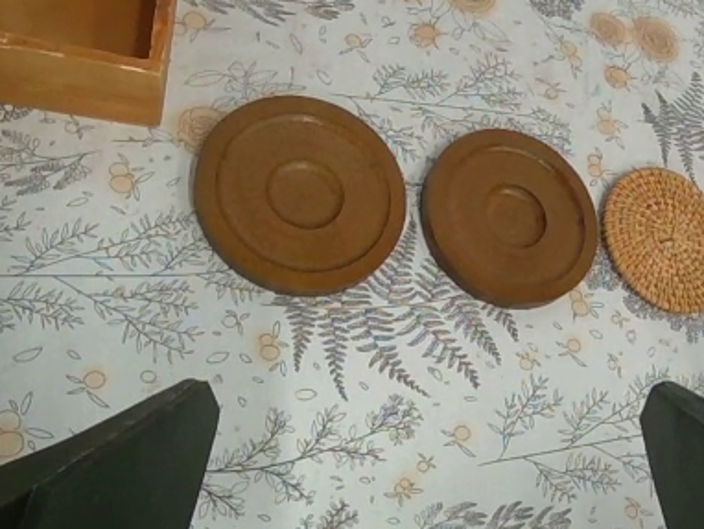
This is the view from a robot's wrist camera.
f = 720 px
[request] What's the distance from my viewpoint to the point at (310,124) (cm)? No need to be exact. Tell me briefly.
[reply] Approximately 39 centimetres.
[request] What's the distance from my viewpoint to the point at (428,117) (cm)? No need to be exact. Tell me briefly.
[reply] Approximately 43 centimetres.
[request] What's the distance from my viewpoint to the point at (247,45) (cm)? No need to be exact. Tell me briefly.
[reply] Approximately 41 centimetres.
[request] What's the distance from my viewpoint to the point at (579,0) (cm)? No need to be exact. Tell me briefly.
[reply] Approximately 50 centimetres.
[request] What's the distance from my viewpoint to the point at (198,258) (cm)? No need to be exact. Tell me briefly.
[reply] Approximately 36 centimetres.
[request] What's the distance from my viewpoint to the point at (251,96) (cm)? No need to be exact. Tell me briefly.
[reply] Approximately 40 centimetres.
